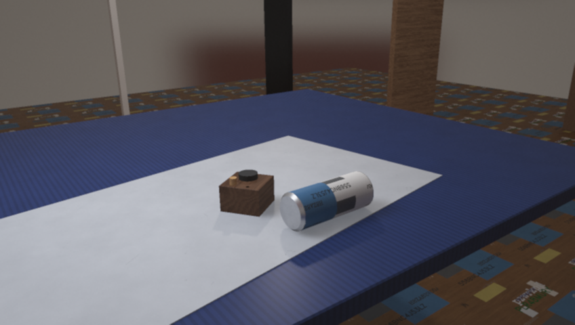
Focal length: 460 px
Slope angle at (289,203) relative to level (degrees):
90 deg
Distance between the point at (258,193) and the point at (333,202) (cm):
10.6 cm
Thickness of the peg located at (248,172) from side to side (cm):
2.9 cm
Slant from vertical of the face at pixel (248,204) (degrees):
0 deg
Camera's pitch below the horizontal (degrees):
19 deg
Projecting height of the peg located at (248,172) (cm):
0.8 cm
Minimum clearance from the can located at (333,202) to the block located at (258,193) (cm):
3.6 cm
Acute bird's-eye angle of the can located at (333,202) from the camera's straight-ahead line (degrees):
53 deg
